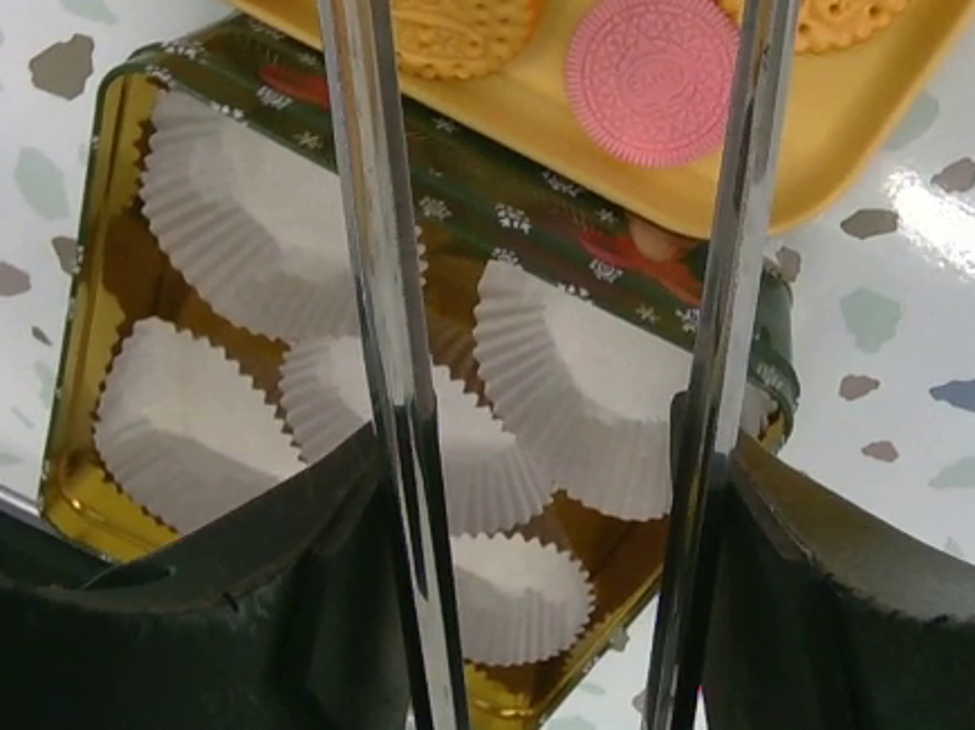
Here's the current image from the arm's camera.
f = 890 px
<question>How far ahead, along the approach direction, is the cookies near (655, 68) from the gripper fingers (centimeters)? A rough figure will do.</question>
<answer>9 centimeters in the pointing direction.</answer>
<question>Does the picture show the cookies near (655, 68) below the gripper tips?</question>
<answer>No.</answer>
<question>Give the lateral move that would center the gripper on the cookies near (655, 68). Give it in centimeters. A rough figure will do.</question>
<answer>Around 2 centimeters right.</answer>
